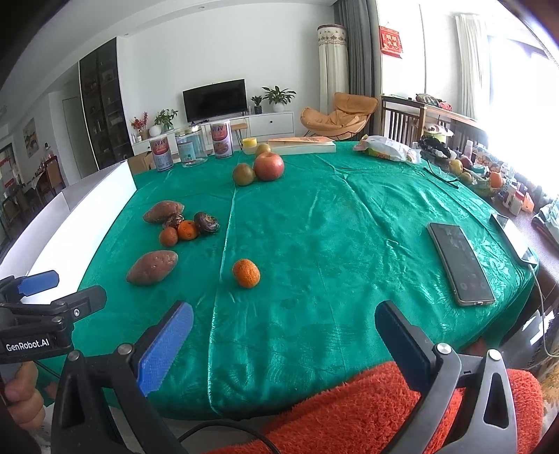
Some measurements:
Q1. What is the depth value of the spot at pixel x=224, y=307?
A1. about 21.7 cm

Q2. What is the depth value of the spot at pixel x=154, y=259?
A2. about 23.2 cm

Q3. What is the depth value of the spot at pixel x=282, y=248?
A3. about 28.7 cm

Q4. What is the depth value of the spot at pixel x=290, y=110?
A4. about 264.3 cm

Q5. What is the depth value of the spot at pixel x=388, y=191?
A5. about 40.2 cm

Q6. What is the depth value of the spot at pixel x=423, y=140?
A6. about 75.8 cm

